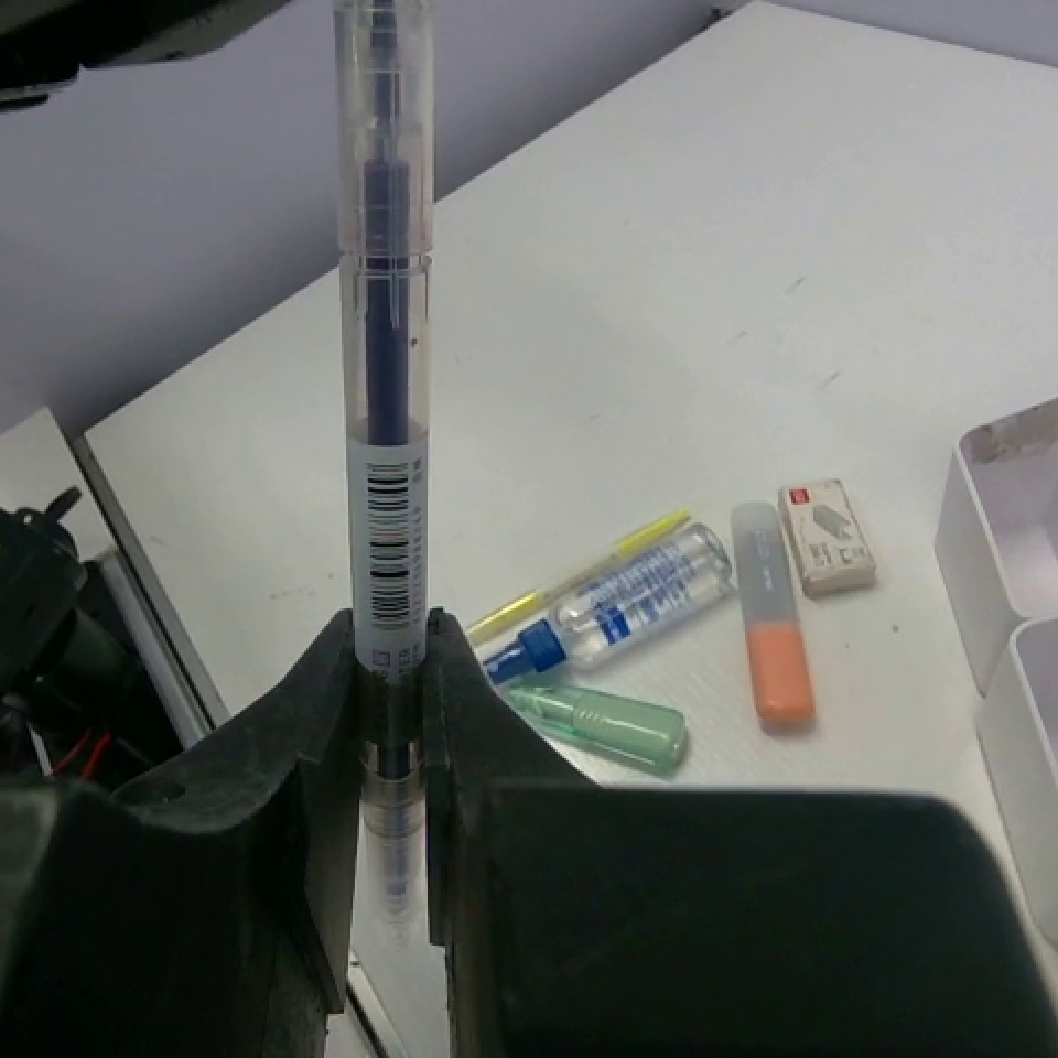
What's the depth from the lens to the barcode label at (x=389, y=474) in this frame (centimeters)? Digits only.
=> 10.2
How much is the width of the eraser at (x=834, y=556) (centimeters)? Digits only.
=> 3.3
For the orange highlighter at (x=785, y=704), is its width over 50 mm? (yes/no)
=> No.
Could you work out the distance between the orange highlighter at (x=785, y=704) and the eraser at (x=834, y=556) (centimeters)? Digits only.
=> 8.1
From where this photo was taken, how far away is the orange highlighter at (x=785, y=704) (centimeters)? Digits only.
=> 36.7
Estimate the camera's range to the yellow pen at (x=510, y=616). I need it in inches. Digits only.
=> 17.7
